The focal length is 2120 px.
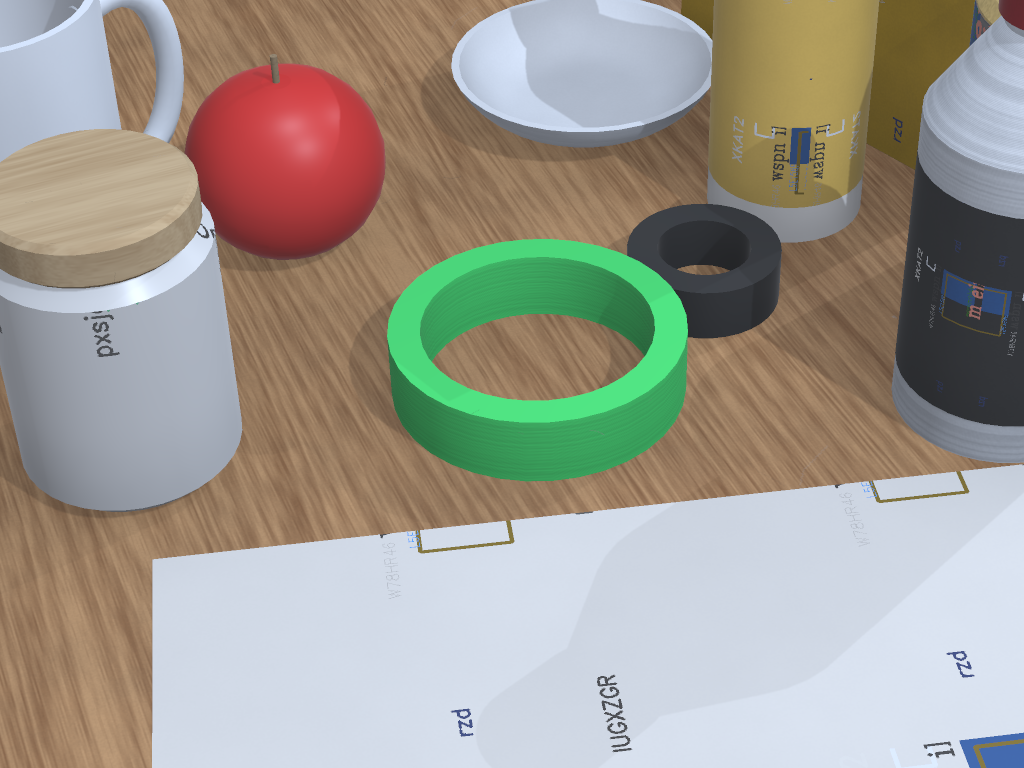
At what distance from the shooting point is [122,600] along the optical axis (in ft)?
2.060

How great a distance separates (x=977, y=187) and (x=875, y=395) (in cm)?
10.4

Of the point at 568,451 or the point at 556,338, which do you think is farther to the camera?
the point at 556,338

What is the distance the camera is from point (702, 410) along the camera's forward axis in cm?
68.8

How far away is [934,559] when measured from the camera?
2.071 feet

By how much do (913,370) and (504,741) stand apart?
184 mm

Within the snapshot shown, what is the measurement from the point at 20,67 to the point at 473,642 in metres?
0.230

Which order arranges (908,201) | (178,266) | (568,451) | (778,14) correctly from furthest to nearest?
1. (908,201)
2. (778,14)
3. (568,451)
4. (178,266)

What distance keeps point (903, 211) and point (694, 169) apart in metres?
0.080

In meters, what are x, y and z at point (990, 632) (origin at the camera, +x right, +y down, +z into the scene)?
(0.137, 0.071, 0.608)

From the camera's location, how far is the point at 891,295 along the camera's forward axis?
0.733 metres

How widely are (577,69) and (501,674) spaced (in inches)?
12.78

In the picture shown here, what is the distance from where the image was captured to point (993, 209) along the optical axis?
60.9cm

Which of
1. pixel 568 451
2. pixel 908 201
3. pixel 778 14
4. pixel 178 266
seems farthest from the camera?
pixel 908 201

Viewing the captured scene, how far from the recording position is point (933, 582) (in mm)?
624

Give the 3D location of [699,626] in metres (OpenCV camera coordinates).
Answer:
(0.054, 0.070, 0.613)

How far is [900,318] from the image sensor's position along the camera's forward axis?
671 mm

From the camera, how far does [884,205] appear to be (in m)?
0.775

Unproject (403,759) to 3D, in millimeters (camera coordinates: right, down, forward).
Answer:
(-29, 102, 577)

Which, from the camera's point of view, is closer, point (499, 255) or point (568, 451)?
point (568, 451)

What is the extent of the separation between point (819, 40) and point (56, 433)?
0.281 m

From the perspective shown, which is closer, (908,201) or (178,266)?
(178,266)

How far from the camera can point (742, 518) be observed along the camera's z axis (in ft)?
2.124
